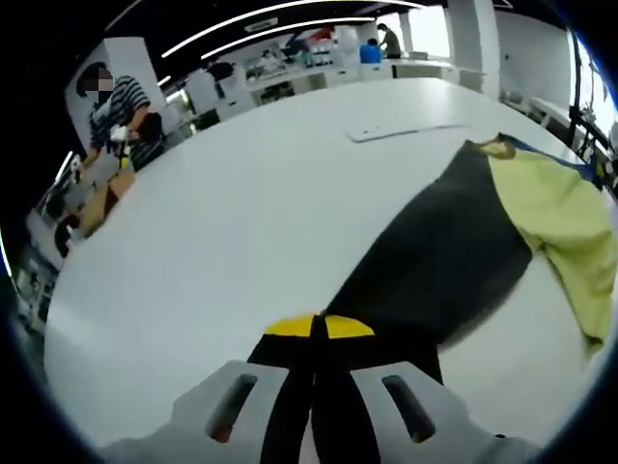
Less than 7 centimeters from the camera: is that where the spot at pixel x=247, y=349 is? nope
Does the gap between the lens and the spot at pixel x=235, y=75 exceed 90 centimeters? yep
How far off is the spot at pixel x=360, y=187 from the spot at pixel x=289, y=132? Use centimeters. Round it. 27 centimeters
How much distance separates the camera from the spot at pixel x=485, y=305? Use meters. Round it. 0.11 meters
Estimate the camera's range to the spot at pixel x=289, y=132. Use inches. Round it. 17 inches
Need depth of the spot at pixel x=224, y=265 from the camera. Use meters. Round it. 0.21 meters
